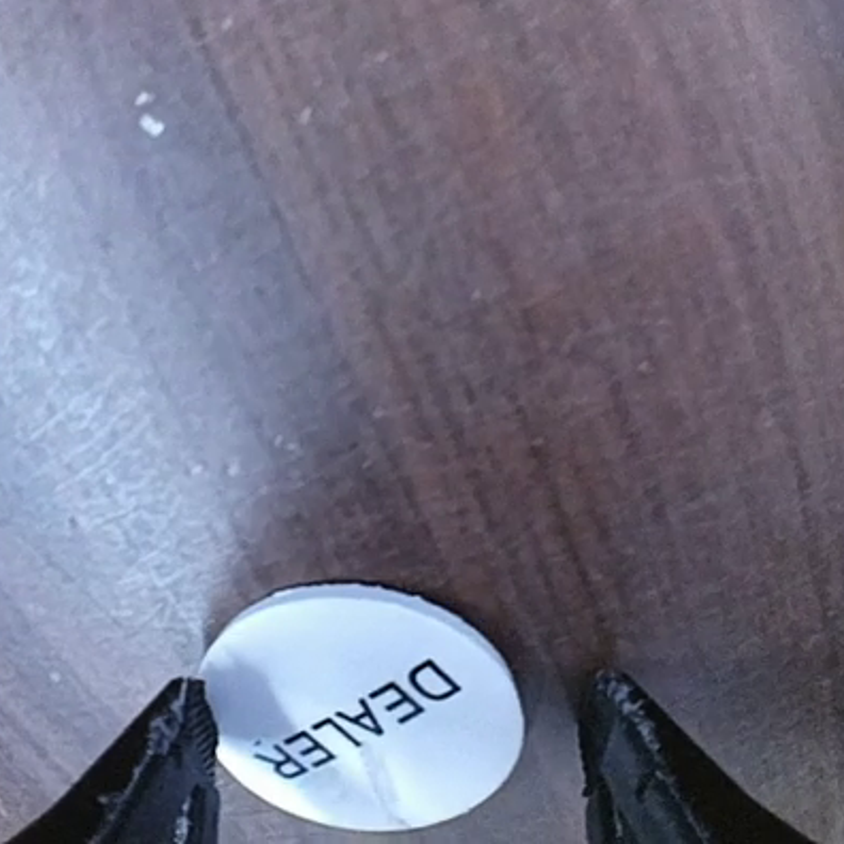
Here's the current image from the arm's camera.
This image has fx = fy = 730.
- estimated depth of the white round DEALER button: 9.1 centimetres
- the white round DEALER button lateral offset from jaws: Left by 0.4 centimetres
